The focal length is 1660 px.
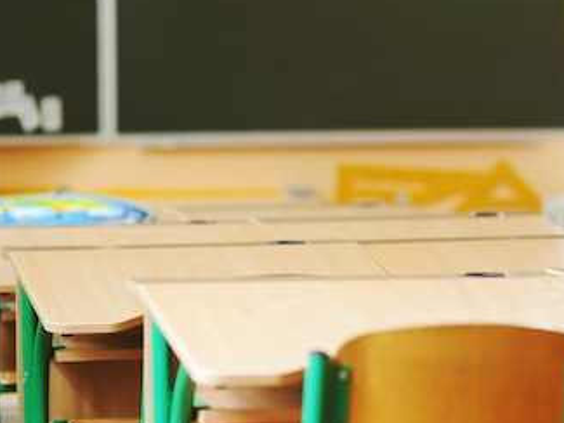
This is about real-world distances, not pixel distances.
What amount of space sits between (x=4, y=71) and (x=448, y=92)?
5.03 ft

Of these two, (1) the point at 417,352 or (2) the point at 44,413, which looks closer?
(1) the point at 417,352

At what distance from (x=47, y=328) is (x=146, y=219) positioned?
1.78m

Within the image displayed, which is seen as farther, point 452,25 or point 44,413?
point 452,25

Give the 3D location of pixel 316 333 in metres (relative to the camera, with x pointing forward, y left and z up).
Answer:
(2.30, -0.05, -0.17)

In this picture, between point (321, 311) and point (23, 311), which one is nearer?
point (321, 311)

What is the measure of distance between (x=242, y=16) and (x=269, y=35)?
12cm

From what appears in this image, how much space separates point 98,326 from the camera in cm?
268

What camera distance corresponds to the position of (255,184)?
5.93m

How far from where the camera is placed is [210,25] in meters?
5.62

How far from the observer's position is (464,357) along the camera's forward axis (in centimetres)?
206

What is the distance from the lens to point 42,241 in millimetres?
3774

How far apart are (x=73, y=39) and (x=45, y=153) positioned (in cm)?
48

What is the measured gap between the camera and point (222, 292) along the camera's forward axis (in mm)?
2497

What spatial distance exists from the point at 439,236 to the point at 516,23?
7.23 ft

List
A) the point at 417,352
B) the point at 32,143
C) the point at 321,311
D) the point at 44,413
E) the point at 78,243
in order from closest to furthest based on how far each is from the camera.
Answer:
the point at 417,352, the point at 321,311, the point at 44,413, the point at 78,243, the point at 32,143

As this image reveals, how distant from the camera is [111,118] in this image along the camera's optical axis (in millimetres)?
5566

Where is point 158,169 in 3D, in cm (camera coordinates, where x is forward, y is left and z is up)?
(586, 43, 15)

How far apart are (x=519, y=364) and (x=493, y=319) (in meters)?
0.37

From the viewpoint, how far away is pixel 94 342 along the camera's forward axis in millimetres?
3012

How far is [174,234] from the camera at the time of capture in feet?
12.5

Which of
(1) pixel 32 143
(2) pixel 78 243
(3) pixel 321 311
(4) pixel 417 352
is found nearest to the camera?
(4) pixel 417 352

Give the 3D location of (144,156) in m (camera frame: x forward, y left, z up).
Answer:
(5.86, 0.48, 0.19)
